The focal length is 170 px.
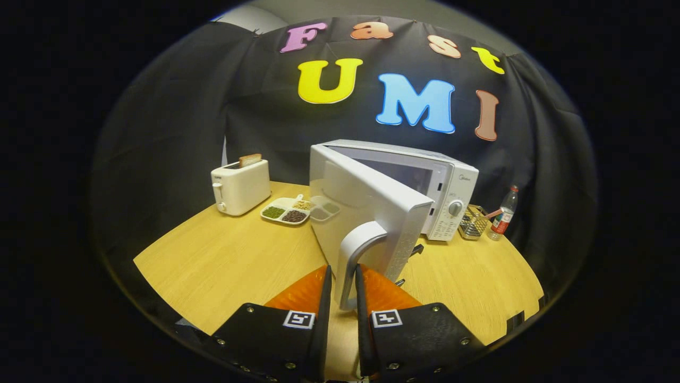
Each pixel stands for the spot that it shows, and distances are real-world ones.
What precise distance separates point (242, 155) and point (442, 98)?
105.8cm

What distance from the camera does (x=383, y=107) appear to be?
2.134 ft

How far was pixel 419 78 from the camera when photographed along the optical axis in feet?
1.78

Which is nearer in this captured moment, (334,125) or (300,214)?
(300,214)

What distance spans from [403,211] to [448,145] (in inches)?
28.60

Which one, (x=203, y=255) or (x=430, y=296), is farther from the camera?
(x=203, y=255)

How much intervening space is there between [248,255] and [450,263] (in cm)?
49.2

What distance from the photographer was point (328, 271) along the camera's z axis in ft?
0.42

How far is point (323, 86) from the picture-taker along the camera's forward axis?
25.46 inches

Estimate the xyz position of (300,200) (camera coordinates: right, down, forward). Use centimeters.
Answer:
(-15.9, 1.0, 61.8)

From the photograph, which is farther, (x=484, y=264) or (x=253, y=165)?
(x=253, y=165)

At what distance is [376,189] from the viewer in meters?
0.15

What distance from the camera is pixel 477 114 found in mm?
534

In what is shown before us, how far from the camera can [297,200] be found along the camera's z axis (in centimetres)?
61.6

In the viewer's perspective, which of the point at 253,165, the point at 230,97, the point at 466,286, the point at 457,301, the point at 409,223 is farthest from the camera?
the point at 230,97

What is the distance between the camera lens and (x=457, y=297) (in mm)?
247

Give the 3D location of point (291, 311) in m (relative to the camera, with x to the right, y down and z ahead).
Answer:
(-0.027, 0.066, 0.068)

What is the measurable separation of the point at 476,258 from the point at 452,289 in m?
0.16

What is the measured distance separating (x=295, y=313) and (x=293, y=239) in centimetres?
37.4

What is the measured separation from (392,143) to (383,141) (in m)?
0.04

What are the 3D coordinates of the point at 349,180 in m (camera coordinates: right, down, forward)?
(0.006, -0.023, 0.199)

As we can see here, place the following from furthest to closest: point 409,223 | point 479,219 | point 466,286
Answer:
point 479,219 → point 466,286 → point 409,223

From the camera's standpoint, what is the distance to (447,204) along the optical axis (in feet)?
1.22
